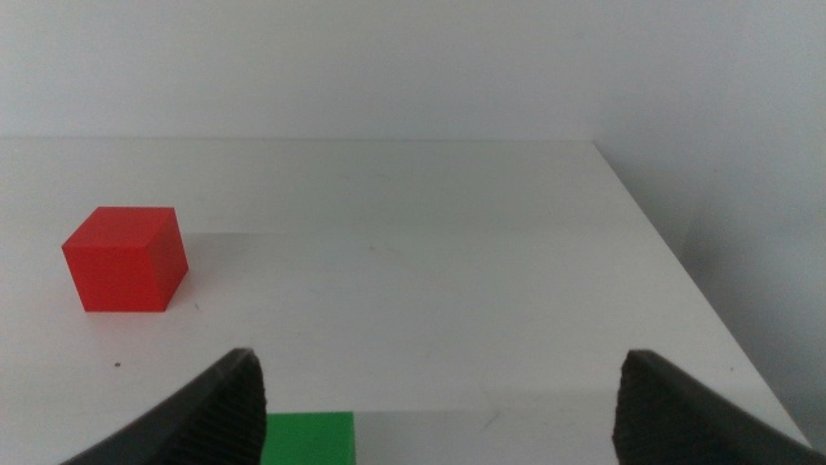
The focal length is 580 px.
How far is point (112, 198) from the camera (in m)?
0.517
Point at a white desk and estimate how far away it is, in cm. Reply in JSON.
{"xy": [426, 258], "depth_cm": 43.4}
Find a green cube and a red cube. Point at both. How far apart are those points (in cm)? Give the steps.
Green cube: pixel (307, 437), depth ≈ 23.0 cm
Red cube: pixel (124, 258), depth ≈ 36.0 cm
Gap across the image ≈ 14.9 cm
Depth gap = 36.0 − 23.0 = 13.0 cm
Straight-line distance = √(gap across the image² + depth gap²) = √(14.9² + 13.0²) = 19.8 cm
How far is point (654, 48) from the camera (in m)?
0.588
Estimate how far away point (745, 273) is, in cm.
57.6
